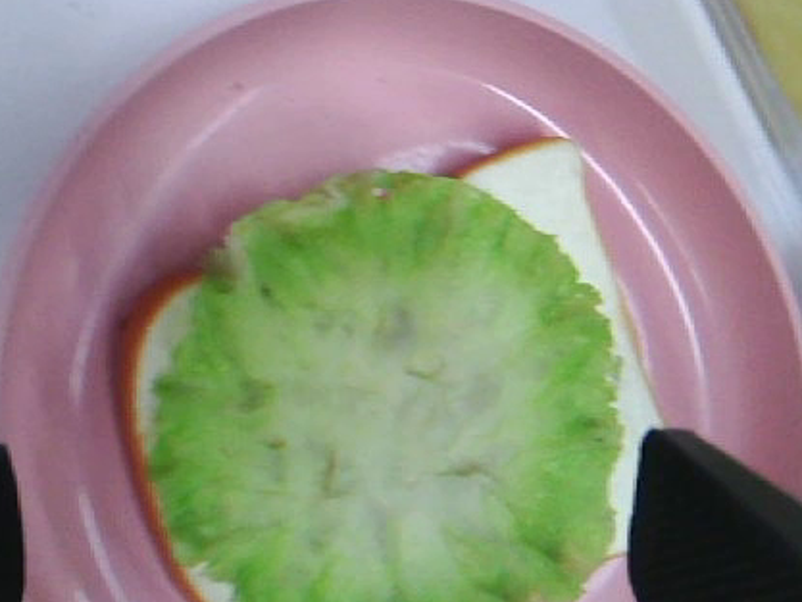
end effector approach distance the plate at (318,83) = 14 cm
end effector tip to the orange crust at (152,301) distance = 10 cm
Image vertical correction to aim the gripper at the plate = Up
